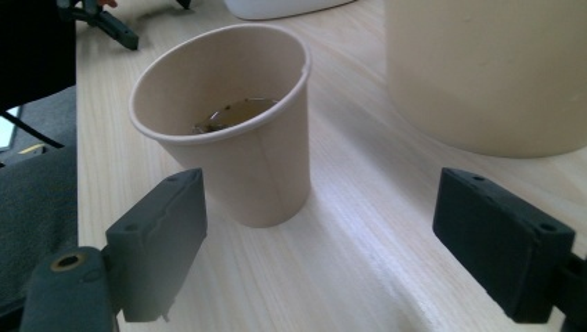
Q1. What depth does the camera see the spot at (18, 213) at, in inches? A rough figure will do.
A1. 11

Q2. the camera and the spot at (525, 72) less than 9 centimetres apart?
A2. No

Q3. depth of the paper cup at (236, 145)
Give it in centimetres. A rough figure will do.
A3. 10

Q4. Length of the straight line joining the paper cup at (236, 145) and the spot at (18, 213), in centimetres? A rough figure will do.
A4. 31

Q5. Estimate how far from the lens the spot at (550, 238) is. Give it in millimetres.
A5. 61

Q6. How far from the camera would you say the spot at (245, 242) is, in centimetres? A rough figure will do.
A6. 16

